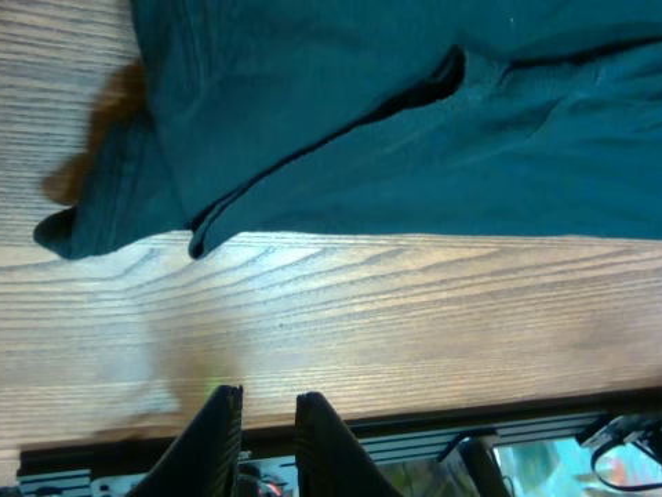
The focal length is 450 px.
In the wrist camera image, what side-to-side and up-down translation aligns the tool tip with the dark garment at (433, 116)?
7.3 cm to the right; 3.8 cm up.
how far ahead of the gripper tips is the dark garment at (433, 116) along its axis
13.6 cm.
